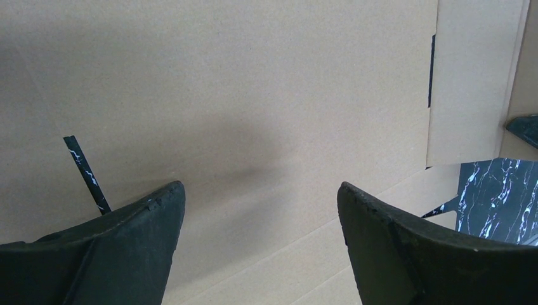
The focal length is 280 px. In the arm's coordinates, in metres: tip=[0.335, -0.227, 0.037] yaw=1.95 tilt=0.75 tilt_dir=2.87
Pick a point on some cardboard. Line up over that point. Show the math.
Cardboard: pixel (481, 27)
Going straight down, the gripper lands at: (243, 175)
Error right in the picture ≈ 0.214 m
Error up in the picture ≈ 0.096 m
Picture right, in the arm's axes = (cos(yaw), sin(yaw)) = (cos(1.95), sin(1.95)) = (-0.370, 0.929)
Picture up, in the arm's axes = (-sin(yaw), cos(yaw)) = (-0.929, -0.370)
Move = error right × picture right + error up × picture up = 0.214 × (-0.370, 0.929) + 0.096 × (-0.929, -0.370) = (-0.168, 0.163) m
Goal = tip + move = (0.335, -0.227) + (-0.168, 0.163) = (0.167, -0.064) m
Distance to move = √((-0.168)² + 0.163²) = 0.234 m
Already lined up (within 0.02 m)? 0.234 ≥ 0.02, so no
